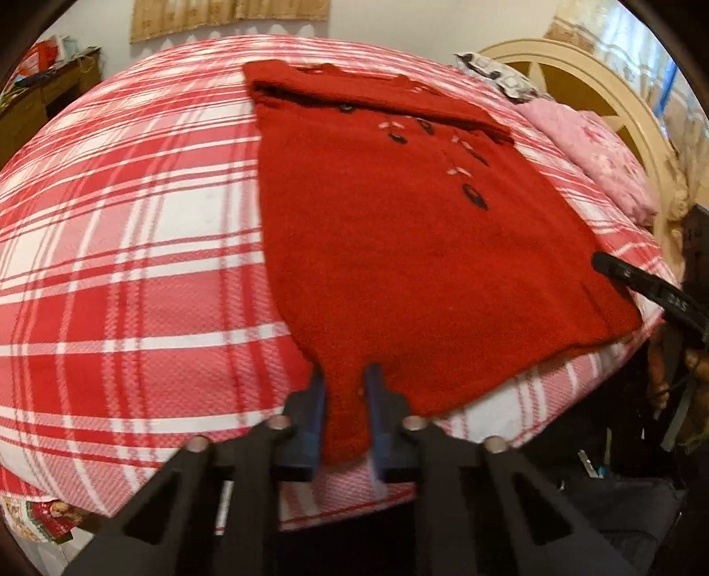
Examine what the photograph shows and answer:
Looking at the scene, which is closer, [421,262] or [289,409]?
[289,409]

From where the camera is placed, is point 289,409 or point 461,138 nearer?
point 289,409

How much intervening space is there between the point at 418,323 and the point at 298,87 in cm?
23.2

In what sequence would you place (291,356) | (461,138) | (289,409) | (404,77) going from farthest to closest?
(404,77)
(461,138)
(291,356)
(289,409)

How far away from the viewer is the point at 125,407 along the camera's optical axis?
0.079 meters

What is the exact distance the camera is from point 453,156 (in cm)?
19.9

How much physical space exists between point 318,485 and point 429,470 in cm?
6.0

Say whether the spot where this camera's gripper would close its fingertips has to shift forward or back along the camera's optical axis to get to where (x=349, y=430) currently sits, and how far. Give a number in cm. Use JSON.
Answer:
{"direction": "back", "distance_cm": 3.3}

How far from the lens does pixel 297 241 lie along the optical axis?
0.126 meters

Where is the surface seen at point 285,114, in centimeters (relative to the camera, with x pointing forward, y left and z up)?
(18.1, 5.2, 15.6)

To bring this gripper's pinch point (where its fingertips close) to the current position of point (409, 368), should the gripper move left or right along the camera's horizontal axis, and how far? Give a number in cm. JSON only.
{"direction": "right", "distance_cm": 2.7}

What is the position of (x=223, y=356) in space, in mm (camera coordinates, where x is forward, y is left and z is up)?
(100, 51, -22)

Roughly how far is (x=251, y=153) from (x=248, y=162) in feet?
0.041

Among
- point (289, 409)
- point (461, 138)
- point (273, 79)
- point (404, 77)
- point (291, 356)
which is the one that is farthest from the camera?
point (404, 77)

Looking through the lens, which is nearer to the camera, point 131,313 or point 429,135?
point 131,313

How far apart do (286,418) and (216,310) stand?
0.059 metres

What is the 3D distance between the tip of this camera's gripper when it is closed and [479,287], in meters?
0.083

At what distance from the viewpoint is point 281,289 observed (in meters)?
0.116

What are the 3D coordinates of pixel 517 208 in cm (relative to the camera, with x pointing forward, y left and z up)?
(18.3, -14.1, 7.7)

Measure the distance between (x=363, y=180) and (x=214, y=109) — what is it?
18.8cm

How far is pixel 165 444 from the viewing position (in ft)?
0.255

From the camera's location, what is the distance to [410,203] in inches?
6.03

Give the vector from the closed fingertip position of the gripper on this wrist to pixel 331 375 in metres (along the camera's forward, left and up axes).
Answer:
(-0.028, 0.006, 0.006)

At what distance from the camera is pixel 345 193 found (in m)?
0.146

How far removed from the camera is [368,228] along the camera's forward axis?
0.138 m

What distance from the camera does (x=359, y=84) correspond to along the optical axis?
0.246 m

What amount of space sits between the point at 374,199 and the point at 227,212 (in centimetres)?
8.3
